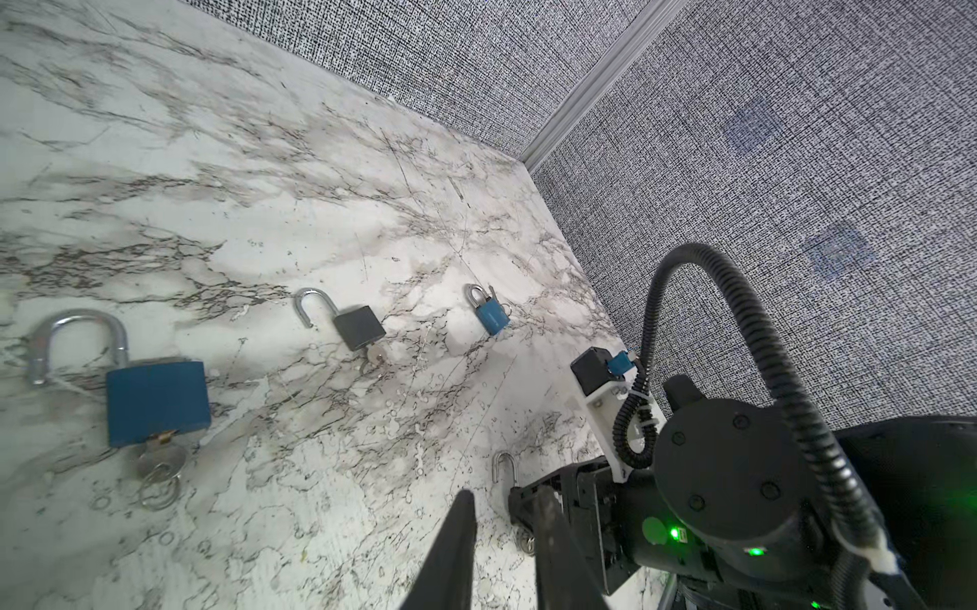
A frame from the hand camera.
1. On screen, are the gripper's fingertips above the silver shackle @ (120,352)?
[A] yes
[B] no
[B] no
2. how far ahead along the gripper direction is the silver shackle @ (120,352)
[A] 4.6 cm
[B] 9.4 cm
[B] 9.4 cm
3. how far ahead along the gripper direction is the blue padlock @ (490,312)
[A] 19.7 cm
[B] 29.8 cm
[B] 29.8 cm
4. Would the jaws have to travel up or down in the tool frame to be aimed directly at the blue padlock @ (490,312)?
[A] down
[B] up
[A] down
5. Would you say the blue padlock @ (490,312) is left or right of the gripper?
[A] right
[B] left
[B] left
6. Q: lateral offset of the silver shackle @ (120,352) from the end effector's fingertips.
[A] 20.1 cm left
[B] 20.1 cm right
[A] 20.1 cm left
